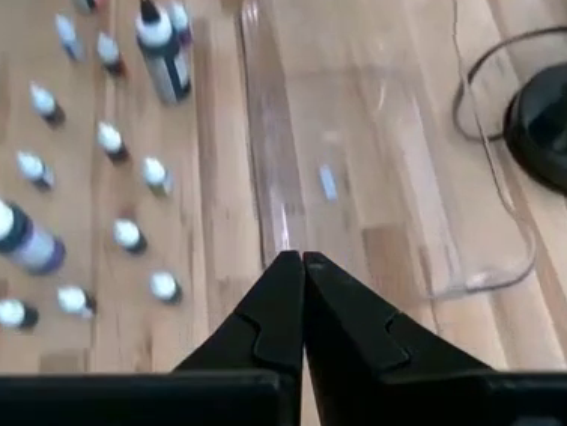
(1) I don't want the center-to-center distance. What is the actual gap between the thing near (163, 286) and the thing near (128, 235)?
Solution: approximately 3 cm
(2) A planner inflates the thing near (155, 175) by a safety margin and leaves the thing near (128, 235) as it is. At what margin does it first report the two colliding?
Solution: approximately 4 cm
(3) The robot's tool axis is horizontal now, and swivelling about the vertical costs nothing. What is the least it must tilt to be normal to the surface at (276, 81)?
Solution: approximately 90°
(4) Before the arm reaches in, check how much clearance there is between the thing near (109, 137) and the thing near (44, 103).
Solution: approximately 3 cm
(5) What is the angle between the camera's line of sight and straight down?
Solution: approximately 21°
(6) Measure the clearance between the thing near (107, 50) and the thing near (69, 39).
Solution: approximately 1 cm
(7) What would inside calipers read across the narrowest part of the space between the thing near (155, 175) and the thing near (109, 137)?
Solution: approximately 4 cm
